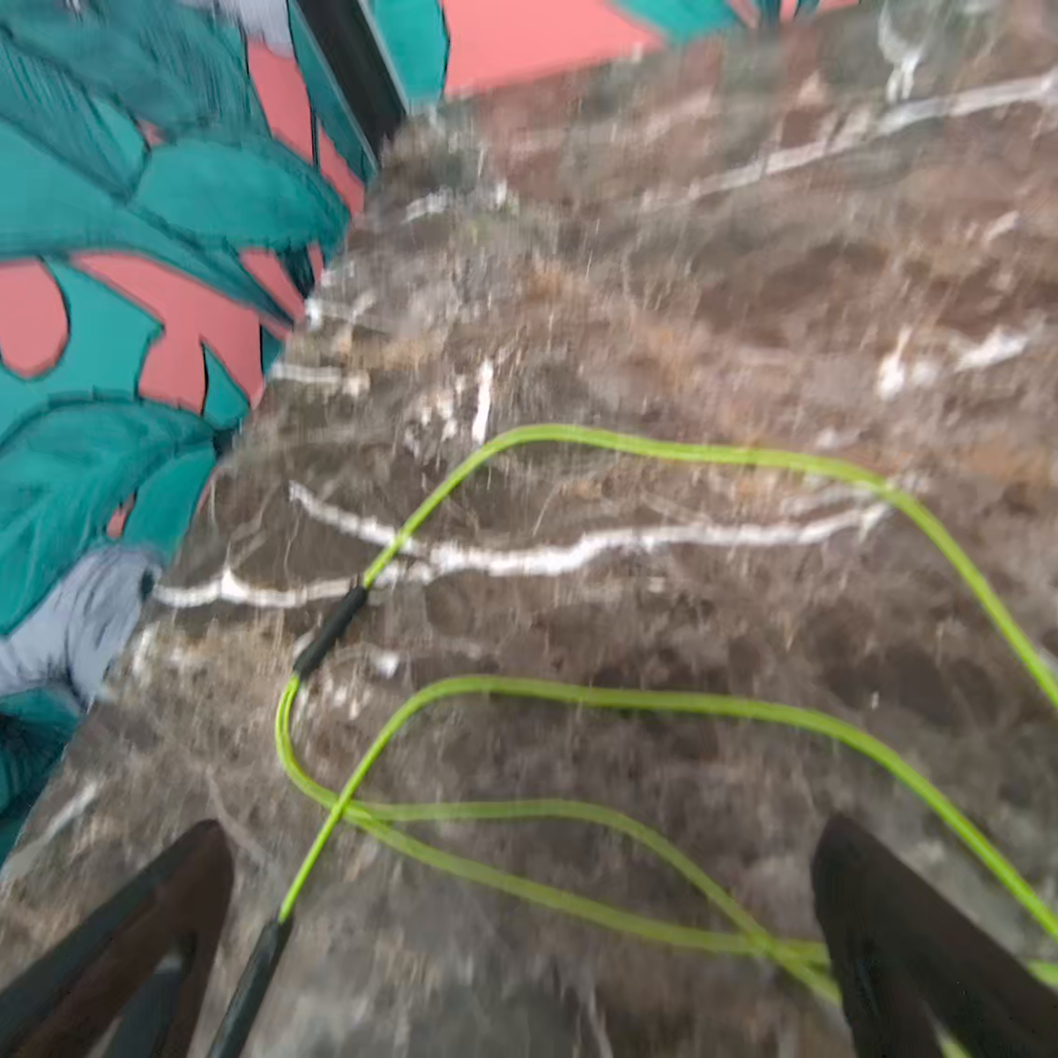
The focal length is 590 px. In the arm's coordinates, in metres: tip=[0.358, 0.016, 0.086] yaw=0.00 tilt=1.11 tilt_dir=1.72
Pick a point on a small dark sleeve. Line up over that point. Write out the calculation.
Small dark sleeve: at (331, 629)
Going straight down, the gripper lands at: (602, 889)
Error right in the image: about -0.094 m
Error up in the image: about 0.080 m
Image right, in the arm's axes = (cos(yaw), sin(yaw)) = (cos(0.00), sin(0.00)) = (1.000, 0.000)
Image up, in the arm's axes = (-sin(yaw), cos(yaw)) = (0.000, 1.000)
Move = error right * image right + error up * image up = -0.094 * (1.000, 0.000) + 0.080 * (0.000, 1.000) = (-0.094, 0.080) m
Goal = tip + move = (0.358, 0.016) + (-0.094, 0.080) = (0.264, 0.096) m
Distance to move = sqrt((-0.094)^2 + 0.080^2) = 0.123 m
Already lined up (within 0.02 m)? 0.123 >= 0.02, so no
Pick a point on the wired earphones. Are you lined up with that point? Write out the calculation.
Wired earphones: at (695, 451)
Going straight down, the gripper lands at: (602, 889)
Error right in the image: about 0.043 m
Error up in the image: about 0.121 m
Image right, in the arm's axes = (cos(yaw), sin(yaw)) = (cos(0.00), sin(0.00)) = (1.000, 0.000)
Image up, in the arm's axes = (-sin(yaw), cos(yaw)) = (0.000, 1.000)
Move = error right * image right + error up * image up = 0.043 * (1.000, 0.000) + 0.121 * (0.000, 1.000) = (0.043, 0.121) m
Goal = tip + move = (0.358, 0.016) + (0.043, 0.121) = (0.401, 0.137) m
Distance to move = sqrt(0.043^2 + 0.121^2) = 0.128 m
Lined up (within 0.02 m)? 0.128 >= 0.02, so no
